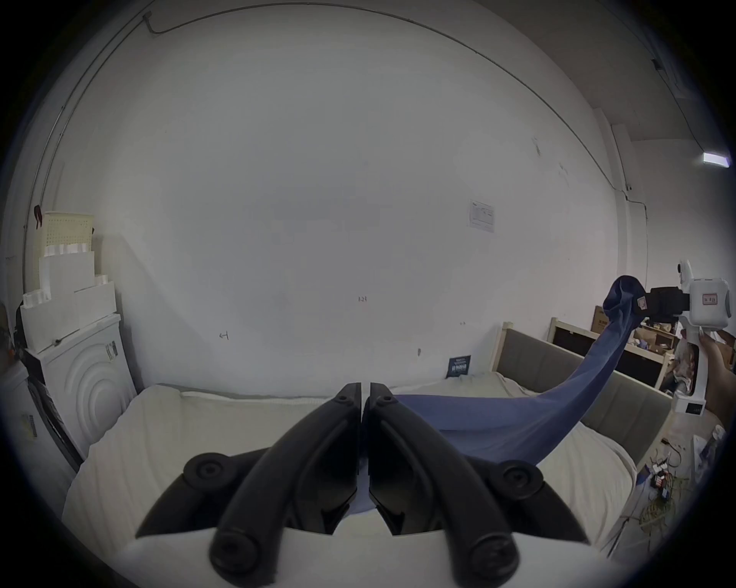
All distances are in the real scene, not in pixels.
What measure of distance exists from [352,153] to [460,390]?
1.316 m

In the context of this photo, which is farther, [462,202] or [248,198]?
[462,202]

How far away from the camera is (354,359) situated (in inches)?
40.63

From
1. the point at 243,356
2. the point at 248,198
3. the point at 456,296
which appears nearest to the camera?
the point at 248,198

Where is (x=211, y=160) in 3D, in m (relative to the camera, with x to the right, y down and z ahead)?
(-0.717, -0.614, 0.691)

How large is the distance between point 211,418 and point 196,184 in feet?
3.273

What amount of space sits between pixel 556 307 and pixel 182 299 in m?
2.707

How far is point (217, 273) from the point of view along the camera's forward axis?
0.799m

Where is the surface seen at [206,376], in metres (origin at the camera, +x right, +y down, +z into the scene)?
(-0.799, 0.403, 0.832)

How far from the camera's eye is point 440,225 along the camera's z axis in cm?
104.7

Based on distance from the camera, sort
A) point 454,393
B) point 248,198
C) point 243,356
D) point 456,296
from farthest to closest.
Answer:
point 456,296 → point 454,393 → point 243,356 → point 248,198

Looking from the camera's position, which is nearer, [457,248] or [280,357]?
[280,357]

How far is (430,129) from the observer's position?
3.088 feet

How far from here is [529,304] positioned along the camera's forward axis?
1.365 meters

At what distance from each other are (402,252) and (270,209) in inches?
24.73

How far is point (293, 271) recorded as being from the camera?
89.3cm

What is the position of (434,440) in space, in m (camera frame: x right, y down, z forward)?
(0.022, 0.050, 0.061)

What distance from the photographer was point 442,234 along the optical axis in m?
1.056

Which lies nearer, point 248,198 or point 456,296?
point 248,198

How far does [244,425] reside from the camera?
0.632m

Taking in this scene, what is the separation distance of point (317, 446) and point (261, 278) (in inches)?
36.22

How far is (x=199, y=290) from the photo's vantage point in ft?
2.573

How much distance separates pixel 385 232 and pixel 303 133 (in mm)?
617
